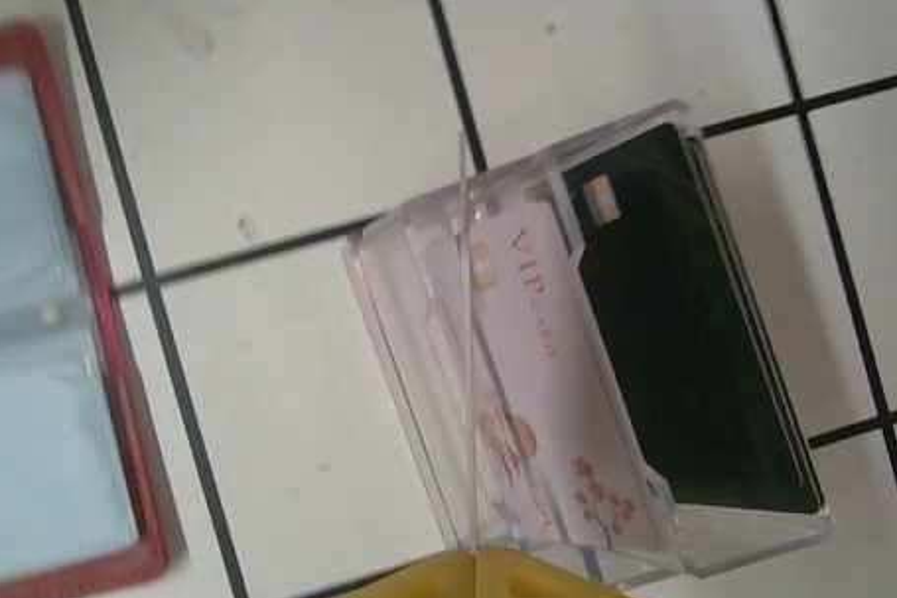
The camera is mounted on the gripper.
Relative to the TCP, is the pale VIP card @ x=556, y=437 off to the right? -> Yep.
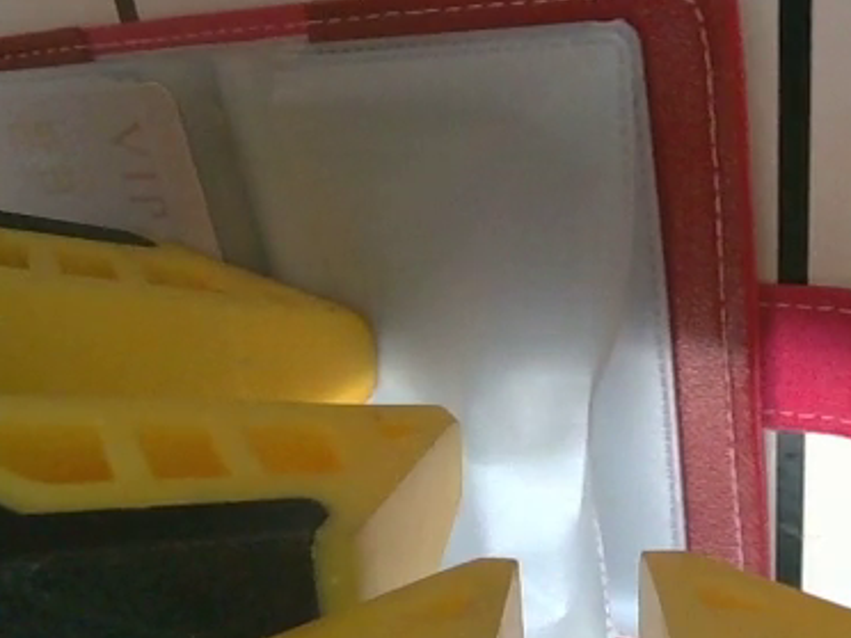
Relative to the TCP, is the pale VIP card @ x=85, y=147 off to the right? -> Nope.
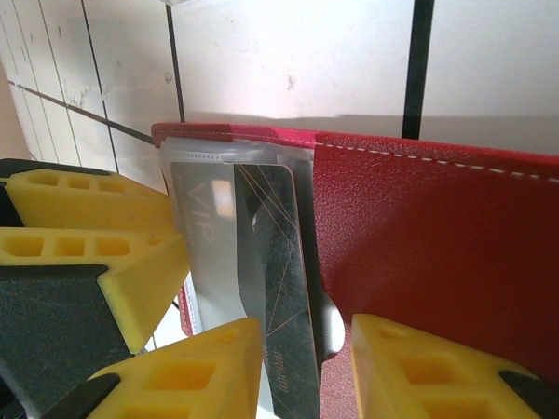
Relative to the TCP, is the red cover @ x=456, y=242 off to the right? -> Yep.
